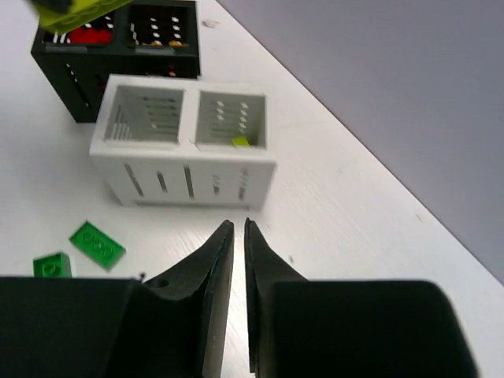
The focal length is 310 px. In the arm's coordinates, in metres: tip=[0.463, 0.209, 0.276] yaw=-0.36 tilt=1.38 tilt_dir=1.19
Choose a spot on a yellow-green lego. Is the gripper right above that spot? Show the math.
Yellow-green lego: at (84, 11)
Where the gripper would land: (222, 306)
Offset right in the picture ≈ -0.112 m
Offset up in the picture ≈ 0.155 m
Picture right, in the arm's axes = (cos(yaw), sin(yaw)) = (cos(-0.36), sin(-0.36)) = (0.936, -0.352)
Picture up, in the arm's axes = (-sin(yaw), cos(yaw)) = (0.352, 0.936)
Move = offset right × picture right + offset up × picture up = -0.112 × (0.936, -0.352) + 0.155 × (0.352, 0.936) = (-0.050, 0.185) m
Target = tip + move = (0.463, 0.209) + (-0.050, 0.185) = (0.413, 0.394) m
Length of the move = √((-0.050)² + 0.185²) = 0.192 m
Lined up (within 0.02 m)? 0.192 ≥ 0.02, so no
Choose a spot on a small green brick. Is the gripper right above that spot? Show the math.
Small green brick: at (88, 239)
Where the gripper would land: (222, 306)
Offset right in the picture ≈ -0.172 m
Offset up in the picture ≈ 0.073 m
Picture right, in the arm's axes = (cos(yaw), sin(yaw)) = (cos(-0.36), sin(-0.36)) = (0.936, -0.352)
Picture up, in the arm's axes = (-sin(yaw), cos(yaw)) = (0.352, 0.936)
Move = offset right × picture right + offset up × picture up = -0.172 × (0.936, -0.352) + 0.073 × (0.352, 0.936) = (-0.135, 0.129) m
Target = tip + move = (0.463, 0.209) + (-0.135, 0.129) = (0.328, 0.338) m
Length of the move = √((-0.135)² + 0.129²) = 0.187 m
Lined up (within 0.02 m)? 0.187 ≥ 0.02, so no
